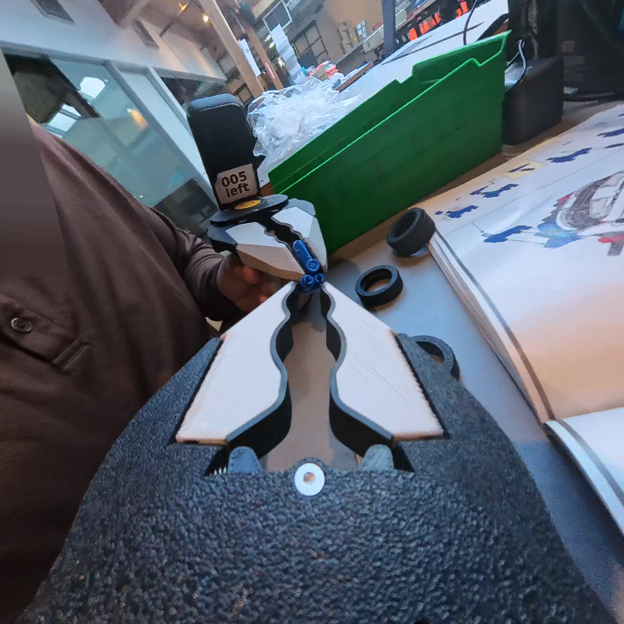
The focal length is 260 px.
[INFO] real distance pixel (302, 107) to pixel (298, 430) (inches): 30
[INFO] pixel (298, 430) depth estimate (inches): 8
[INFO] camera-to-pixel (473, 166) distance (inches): 12
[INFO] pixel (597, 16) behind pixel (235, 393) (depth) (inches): 6
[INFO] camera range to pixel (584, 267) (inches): 5
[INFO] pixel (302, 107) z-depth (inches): 26
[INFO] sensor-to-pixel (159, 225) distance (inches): 14
